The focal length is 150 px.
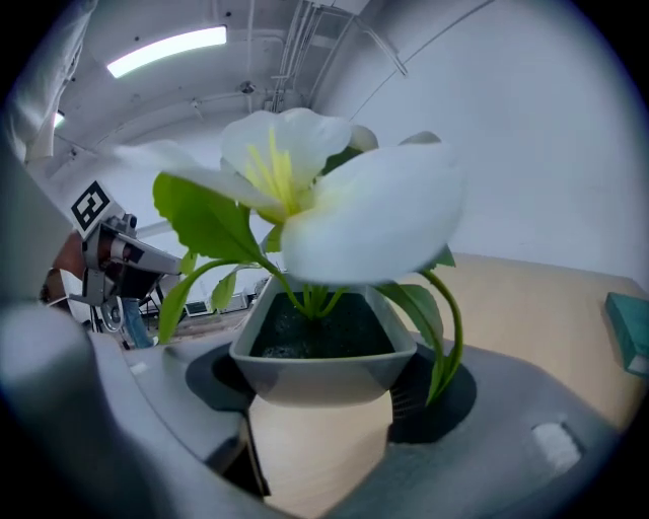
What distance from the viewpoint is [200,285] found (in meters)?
1.91

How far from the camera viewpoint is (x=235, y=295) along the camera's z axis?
1.93 meters

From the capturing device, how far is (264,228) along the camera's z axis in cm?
211.7

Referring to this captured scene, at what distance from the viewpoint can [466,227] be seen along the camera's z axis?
25.02 inches

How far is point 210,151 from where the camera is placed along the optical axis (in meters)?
1.61

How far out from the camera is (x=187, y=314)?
1813 millimetres

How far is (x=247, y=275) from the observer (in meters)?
2.14

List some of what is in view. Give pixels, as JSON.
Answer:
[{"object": "potted plant", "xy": [315, 344]}]

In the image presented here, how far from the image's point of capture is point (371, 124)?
3.508 feet
